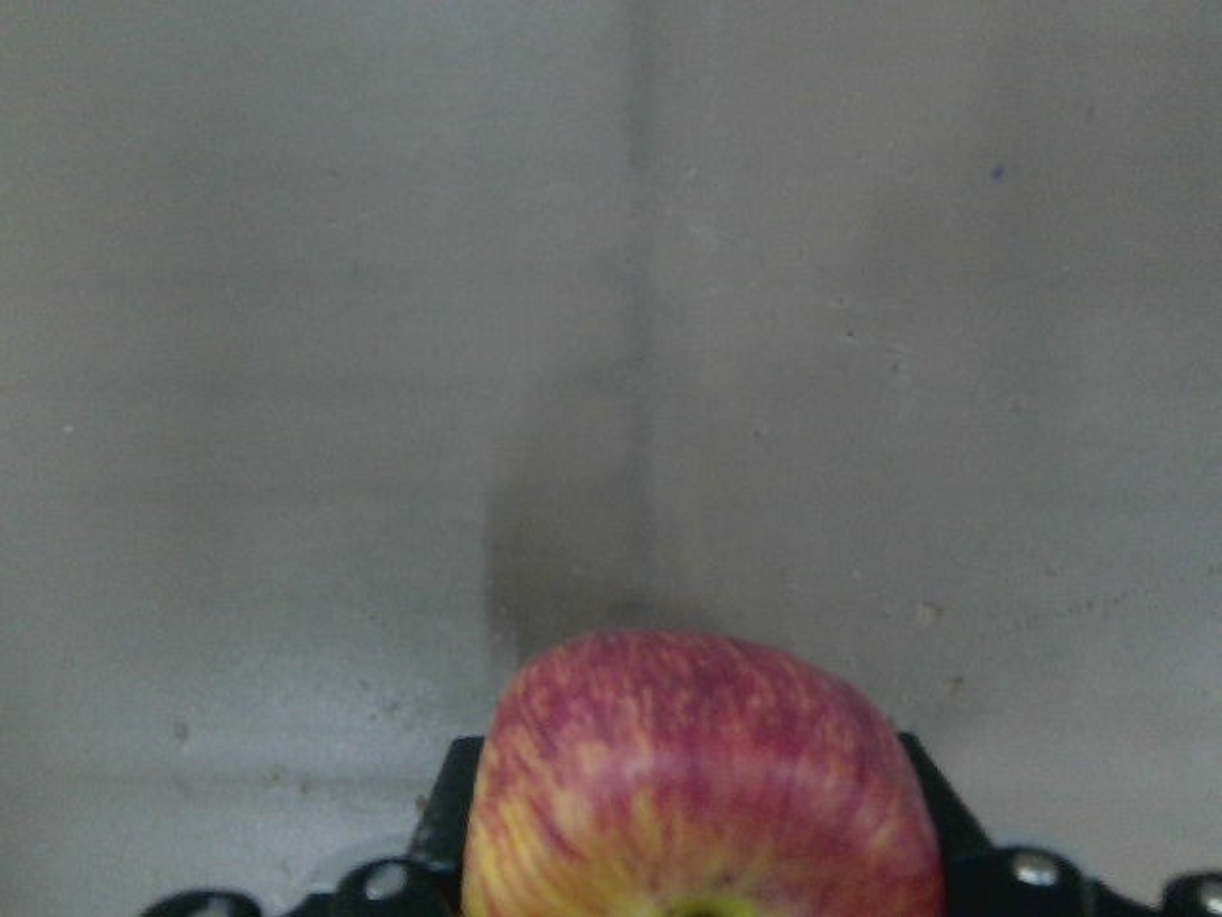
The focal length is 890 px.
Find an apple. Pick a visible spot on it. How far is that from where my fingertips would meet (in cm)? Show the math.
Where the fingertips would meet: at (680, 780), depth: about 16.0 cm
Apple: at (669, 772), depth: about 10.6 cm
Ahead = object depth - fingertip depth = 10.6 - 16.0 = -5.4 cm
Right of the fingertips: about -0.6 cm
Down from the fingertips: about -2.1 cm
Total distance = sqrt(ahead^2 + right^2 + down^2) = sqrt((-5.4)^2 + (-0.6)^2 + (-2.1)^2) = 5.8 cm
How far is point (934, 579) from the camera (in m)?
0.16
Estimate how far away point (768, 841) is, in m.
0.10
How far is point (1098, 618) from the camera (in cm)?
15.6
